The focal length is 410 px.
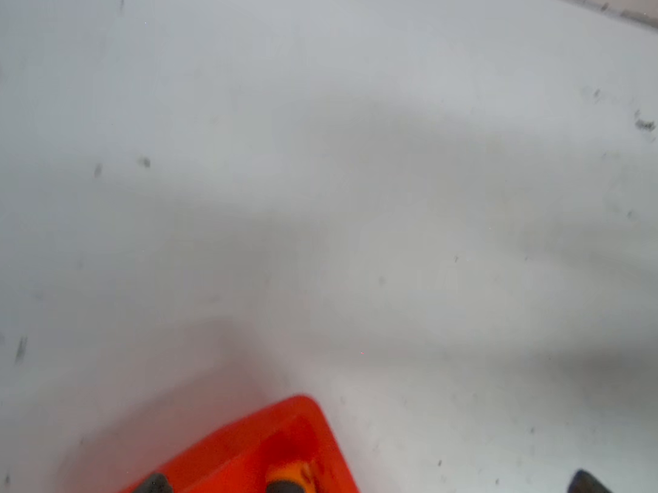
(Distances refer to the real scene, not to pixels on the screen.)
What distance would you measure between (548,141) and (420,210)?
0.156m

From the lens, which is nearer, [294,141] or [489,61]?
[294,141]

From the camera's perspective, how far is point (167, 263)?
236 millimetres

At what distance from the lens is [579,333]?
0.288m

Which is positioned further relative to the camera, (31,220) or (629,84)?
(629,84)

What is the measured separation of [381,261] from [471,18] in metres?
0.256

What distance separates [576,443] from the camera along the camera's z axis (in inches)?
10.13

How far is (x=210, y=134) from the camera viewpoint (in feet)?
0.886

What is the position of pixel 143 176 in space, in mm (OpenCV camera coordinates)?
(-106, -38, 251)

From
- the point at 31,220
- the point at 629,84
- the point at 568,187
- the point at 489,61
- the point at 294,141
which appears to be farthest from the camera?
the point at 629,84

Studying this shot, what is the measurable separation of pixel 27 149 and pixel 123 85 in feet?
0.207

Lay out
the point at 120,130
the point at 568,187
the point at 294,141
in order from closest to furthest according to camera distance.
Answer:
the point at 120,130
the point at 294,141
the point at 568,187

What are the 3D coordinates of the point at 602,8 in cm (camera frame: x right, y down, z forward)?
(34.2, -27.8, 48.6)

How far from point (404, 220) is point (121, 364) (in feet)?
0.612

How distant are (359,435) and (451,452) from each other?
0.058 m

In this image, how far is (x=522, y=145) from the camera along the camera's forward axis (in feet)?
1.111

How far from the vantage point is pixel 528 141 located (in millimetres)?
343

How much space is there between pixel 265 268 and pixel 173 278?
5.0 centimetres

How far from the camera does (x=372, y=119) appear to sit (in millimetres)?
307

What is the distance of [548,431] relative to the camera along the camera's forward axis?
0.256 m

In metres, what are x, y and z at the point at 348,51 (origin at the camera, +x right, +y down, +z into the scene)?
(0.017, -0.143, 0.325)

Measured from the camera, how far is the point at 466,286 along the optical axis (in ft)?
0.913

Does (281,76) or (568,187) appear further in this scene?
(568,187)
